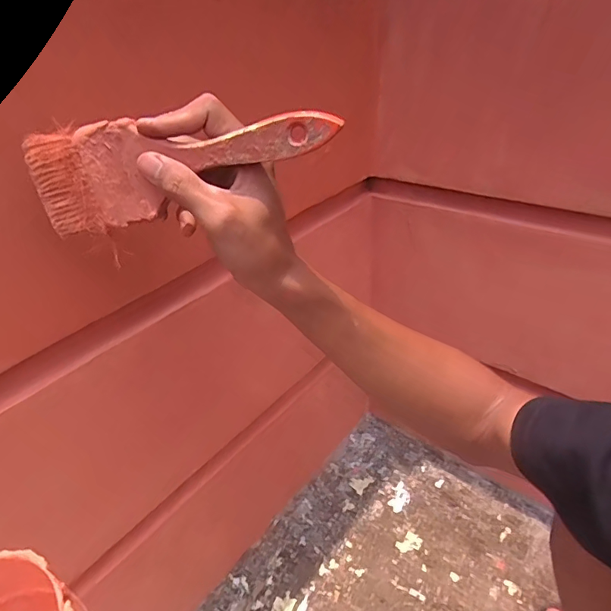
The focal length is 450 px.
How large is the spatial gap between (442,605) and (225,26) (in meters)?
0.925

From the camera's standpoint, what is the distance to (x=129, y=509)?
0.573m

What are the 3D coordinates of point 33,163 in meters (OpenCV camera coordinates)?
(-0.175, -0.091, 0.286)

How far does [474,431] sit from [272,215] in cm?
24.6

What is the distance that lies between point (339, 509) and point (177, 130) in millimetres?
779

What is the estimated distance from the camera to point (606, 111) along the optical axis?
356 mm

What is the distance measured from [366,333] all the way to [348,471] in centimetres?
65.8

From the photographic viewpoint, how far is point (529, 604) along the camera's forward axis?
2.305 feet

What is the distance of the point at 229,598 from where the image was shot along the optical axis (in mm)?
733

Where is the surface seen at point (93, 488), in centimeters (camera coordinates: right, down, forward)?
(-26.5, 22.9, 55.6)

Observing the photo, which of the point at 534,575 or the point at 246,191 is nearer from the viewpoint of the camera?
the point at 246,191

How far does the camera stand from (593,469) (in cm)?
27.7

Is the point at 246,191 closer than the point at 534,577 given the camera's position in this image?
Yes

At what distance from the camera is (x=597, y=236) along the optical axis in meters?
0.546

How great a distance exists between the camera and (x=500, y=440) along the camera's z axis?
1.202 feet

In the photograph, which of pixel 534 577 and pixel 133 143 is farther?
pixel 534 577

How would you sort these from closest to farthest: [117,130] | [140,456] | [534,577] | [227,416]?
[117,130]
[140,456]
[227,416]
[534,577]

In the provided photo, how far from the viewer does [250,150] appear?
0.883 ft

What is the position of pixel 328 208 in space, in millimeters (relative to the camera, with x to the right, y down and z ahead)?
(35, -147, 677)

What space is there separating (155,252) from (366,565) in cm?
64.0

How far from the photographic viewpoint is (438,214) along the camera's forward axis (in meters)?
0.662

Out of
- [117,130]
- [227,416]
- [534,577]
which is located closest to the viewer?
[117,130]

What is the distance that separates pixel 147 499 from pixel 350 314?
43.1 centimetres
